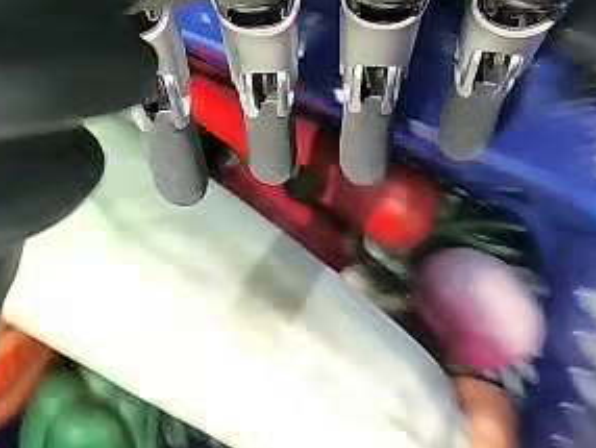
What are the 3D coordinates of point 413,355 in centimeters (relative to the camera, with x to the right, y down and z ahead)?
(4.4, 5.0, 24.7)

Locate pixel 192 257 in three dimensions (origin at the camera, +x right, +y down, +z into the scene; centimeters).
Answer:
(-3.4, 1.1, 21.9)

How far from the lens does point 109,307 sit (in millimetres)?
212

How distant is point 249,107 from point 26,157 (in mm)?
100

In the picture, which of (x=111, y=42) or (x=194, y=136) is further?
(x=194, y=136)

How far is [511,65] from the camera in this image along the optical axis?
0.144m

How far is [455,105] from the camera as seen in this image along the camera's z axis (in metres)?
0.169

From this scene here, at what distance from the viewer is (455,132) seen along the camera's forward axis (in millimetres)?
177

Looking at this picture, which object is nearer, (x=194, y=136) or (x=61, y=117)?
(x=61, y=117)

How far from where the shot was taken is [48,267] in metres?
0.207

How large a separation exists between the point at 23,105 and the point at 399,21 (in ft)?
0.312

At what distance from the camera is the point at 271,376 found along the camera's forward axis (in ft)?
0.737

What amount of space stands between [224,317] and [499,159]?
9.9 cm

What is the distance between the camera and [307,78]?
18.8 centimetres

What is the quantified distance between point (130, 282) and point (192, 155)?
7.0cm

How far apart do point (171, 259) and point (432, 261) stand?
16.1 centimetres

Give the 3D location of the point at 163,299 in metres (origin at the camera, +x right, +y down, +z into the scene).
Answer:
(-0.044, 0.025, 0.215)

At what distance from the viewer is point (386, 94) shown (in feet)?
0.511

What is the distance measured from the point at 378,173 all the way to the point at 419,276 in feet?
0.548

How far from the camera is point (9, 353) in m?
0.306
